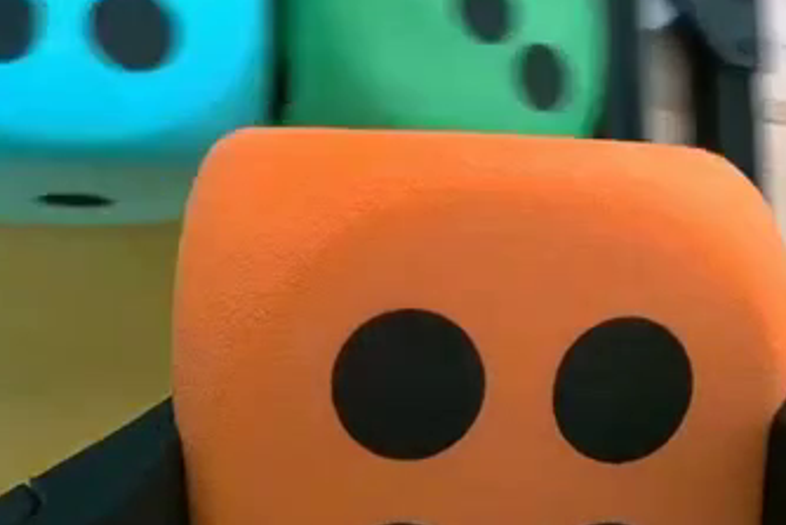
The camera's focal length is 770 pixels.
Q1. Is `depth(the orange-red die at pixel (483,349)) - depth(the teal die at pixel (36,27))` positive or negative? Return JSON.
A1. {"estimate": "negative"}

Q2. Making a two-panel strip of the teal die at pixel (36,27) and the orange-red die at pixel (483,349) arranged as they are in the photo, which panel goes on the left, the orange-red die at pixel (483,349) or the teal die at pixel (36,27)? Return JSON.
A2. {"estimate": "the teal die"}

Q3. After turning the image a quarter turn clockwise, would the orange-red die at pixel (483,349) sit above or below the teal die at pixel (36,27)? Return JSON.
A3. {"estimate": "below"}

